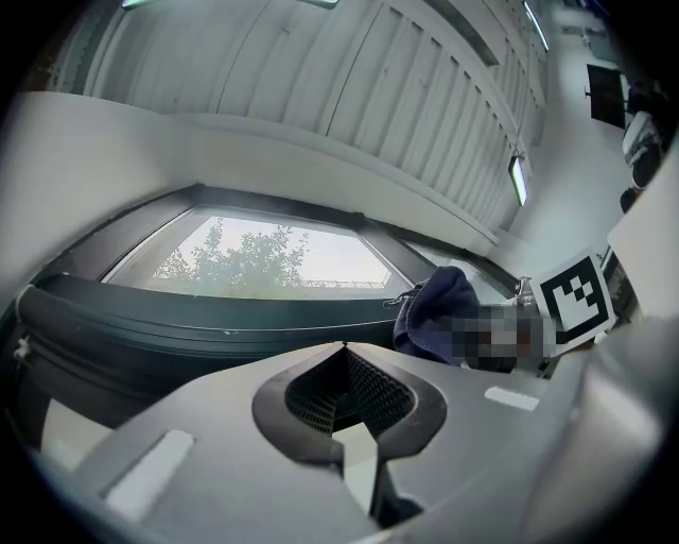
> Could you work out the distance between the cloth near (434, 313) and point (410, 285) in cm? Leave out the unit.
43.1
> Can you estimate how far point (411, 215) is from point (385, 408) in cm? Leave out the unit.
133.7
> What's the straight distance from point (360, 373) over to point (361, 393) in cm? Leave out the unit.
1.4
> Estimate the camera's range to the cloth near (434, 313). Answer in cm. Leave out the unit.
16.2
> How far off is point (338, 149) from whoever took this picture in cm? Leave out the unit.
82.8
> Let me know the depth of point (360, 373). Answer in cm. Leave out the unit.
8.6
